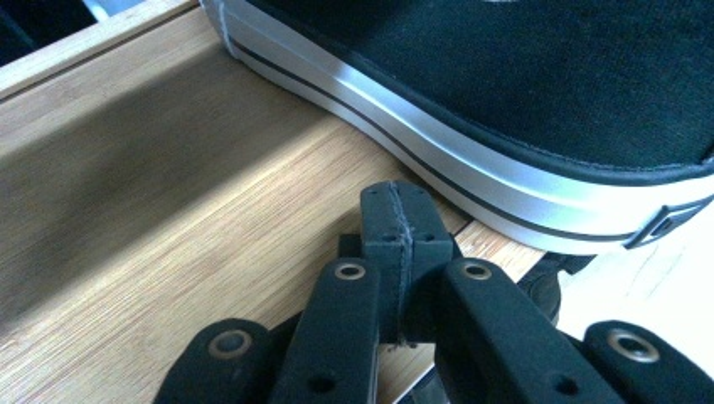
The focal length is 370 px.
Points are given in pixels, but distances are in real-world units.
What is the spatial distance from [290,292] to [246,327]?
4.4cm

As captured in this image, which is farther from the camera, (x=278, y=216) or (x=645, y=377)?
(x=278, y=216)

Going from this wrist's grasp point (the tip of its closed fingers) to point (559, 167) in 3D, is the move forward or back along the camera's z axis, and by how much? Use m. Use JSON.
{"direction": "back", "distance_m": 0.025}

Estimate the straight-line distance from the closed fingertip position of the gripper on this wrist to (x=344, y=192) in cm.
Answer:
1.9

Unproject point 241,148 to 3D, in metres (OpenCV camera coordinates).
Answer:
(-0.042, -0.020, 0.136)

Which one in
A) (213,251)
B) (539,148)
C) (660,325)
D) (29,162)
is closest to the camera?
(539,148)

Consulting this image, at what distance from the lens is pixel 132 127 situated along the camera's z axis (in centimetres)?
14.8

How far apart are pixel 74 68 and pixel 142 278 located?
0.420 feet

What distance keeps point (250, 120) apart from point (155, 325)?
3.17 inches

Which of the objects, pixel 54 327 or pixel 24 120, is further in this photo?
pixel 24 120

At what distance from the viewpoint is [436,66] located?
0.099 meters

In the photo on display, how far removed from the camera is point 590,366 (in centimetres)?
4.9

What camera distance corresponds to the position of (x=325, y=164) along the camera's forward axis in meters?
0.128

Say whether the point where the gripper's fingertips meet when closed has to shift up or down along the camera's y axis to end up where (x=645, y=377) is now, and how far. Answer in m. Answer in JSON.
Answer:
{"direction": "down", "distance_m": 0.017}

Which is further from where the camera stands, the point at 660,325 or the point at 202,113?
the point at 660,325

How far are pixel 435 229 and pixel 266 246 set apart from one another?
56mm

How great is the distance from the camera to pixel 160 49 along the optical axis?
6.88 inches

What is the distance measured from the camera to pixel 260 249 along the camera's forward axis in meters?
0.112

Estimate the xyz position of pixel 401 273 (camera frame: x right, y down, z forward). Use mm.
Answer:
(10, 15, 78)

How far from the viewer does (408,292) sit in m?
0.079

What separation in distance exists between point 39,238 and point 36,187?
0.025 m

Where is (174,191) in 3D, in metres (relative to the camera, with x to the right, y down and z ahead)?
(-0.064, -0.004, 0.128)

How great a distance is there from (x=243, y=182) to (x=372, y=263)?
71 millimetres

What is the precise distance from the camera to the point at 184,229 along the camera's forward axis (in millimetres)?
119

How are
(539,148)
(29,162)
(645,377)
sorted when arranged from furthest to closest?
(29,162) → (539,148) → (645,377)

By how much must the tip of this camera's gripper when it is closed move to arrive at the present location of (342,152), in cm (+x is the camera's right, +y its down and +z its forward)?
(-1.5, -2.4, 1.8)

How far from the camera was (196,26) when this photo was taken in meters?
0.183
